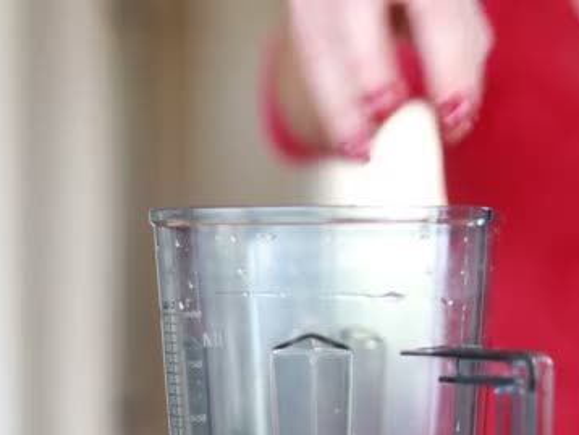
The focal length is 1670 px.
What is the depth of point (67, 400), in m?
0.963
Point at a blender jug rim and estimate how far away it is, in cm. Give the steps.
Position in the image: (321, 215)
Edge pixels: (149, 215), (492, 212)
Size in the image = √((492 − 149)² + (215 − 212)²) = 343 px
Real size ≈ 14.5 cm
Distance = focal length × real size / size in the image = 1670 × 14.5 / 343 = 70.6 cm
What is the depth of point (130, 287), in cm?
105.1
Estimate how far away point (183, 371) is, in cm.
72.1
